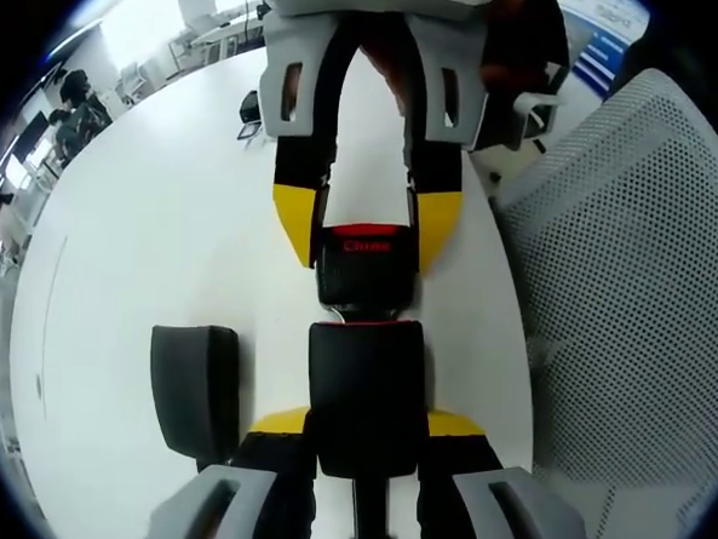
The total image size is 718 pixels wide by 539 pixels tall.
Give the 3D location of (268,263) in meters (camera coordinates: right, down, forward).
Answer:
(-0.058, -0.004, 0.158)

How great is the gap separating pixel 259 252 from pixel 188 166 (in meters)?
0.146

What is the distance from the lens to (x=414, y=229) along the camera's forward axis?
0.129 m

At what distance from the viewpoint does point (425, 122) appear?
0.315 feet

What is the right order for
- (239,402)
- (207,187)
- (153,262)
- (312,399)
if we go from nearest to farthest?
(312,399) → (239,402) → (153,262) → (207,187)

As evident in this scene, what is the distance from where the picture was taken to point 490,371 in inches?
5.11

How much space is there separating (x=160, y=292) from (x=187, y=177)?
11.5 centimetres

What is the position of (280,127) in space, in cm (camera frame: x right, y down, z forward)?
(-3.6, -6.5, 10.0)

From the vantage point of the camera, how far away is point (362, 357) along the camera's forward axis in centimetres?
10.2

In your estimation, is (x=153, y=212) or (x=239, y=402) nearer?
(x=239, y=402)

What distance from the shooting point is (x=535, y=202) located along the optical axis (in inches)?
5.59

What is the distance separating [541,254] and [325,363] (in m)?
0.151

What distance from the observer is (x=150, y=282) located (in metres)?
0.153

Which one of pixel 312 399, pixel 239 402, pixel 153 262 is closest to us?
pixel 312 399

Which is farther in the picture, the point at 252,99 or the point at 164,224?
the point at 252,99

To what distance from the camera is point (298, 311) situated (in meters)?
0.146

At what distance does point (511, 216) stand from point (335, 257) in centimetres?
13.2

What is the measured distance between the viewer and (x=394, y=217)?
0.170 metres

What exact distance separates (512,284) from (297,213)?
0.465ft

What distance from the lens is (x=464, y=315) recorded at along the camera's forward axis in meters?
0.143

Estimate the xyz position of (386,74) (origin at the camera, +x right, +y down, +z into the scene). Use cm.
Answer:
(1.5, -10.9, 11.2)

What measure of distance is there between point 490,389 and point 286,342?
0.125 meters

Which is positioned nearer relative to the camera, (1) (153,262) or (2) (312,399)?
(2) (312,399)
